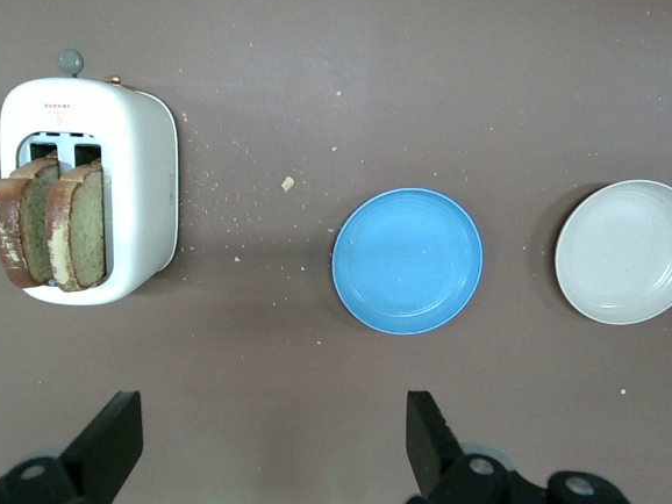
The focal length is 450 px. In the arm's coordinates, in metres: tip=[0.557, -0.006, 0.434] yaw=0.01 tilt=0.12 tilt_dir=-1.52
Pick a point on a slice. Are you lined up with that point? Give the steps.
Slice: at (19, 193)
Where the gripper would land: (294, 209)
Offset right in the image ~ -0.222 m
Offset up in the image ~ 0.053 m
Image right, in the arm's axes = (cos(yaw), sin(yaw)) = (cos(0.01), sin(0.01)) = (1.000, 0.010)
Image up, in the arm's axes = (-sin(yaw), cos(yaw)) = (-0.010, 1.000)
Move = offset right * image right + offset up * image up = -0.222 * (1.000, 0.010) + 0.053 * (-0.010, 1.000) = (-0.223, 0.051) m
New position = tip + move = (0.557, -0.006) + (-0.223, 0.051) = (0.334, 0.045) m
Length of the move = sqrt((-0.223)**2 + 0.051**2) = 0.229 m
Lined up (within 0.02 m)? 0.229 >= 0.02, so no
